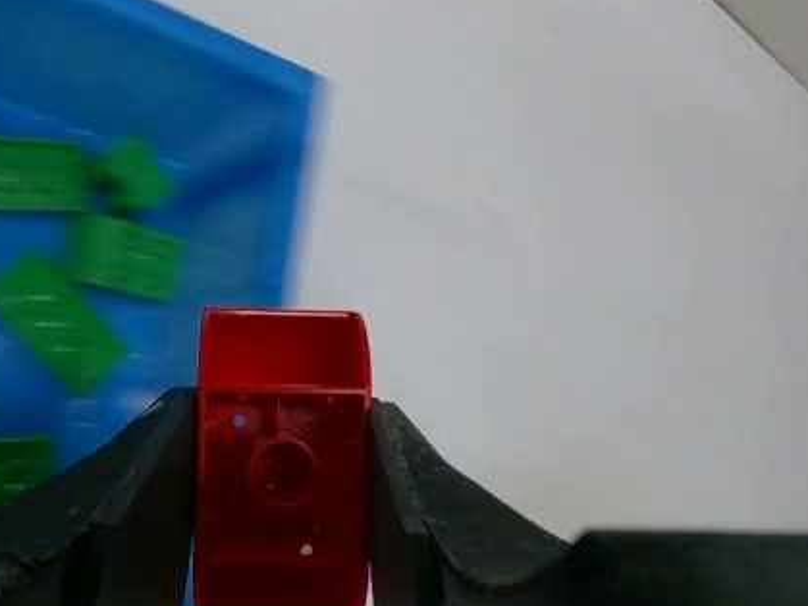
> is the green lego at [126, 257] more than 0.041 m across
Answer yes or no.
No
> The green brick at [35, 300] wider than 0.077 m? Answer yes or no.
No
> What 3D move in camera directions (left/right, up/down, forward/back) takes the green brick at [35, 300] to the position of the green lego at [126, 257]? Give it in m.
Right 0.037 m; up 0.020 m; forward 0.014 m
